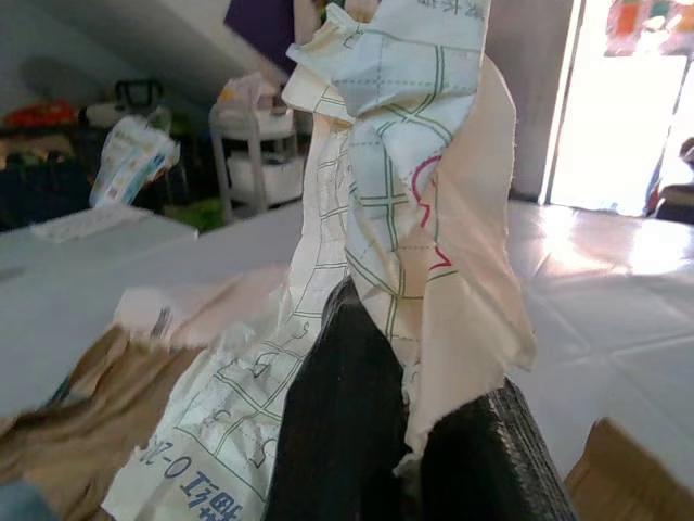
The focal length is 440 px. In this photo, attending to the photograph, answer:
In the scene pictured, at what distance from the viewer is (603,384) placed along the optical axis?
11.28 inches

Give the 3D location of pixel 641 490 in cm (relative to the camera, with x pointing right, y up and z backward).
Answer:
(12.5, -10.0, -18.6)

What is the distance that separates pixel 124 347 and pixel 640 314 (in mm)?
403

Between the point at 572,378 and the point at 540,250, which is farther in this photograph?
the point at 540,250

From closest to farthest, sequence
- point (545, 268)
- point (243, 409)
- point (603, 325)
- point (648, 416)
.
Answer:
1. point (243, 409)
2. point (648, 416)
3. point (603, 325)
4. point (545, 268)

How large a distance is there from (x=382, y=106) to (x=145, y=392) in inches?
9.57

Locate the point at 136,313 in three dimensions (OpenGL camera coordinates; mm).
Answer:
(-163, -46, -341)

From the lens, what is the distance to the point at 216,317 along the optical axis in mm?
335

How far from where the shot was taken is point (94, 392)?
249 millimetres

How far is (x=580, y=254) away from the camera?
0.495 meters

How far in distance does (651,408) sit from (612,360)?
0.166ft

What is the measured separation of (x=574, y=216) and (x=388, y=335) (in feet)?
2.114

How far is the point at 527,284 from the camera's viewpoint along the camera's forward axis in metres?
0.425

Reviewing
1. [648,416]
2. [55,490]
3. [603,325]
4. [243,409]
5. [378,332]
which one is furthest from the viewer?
[603,325]

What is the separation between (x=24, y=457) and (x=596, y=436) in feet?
0.924

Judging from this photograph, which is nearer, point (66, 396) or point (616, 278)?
point (66, 396)

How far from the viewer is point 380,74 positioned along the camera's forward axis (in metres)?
0.072

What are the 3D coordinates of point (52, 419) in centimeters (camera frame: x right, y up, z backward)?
(-15.4, -8.7, -23.0)

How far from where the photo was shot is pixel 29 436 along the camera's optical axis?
220 mm

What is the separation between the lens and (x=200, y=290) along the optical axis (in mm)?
379

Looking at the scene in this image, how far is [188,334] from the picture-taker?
1.026 ft

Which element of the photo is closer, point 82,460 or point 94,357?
point 82,460

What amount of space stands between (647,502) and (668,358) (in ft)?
0.564
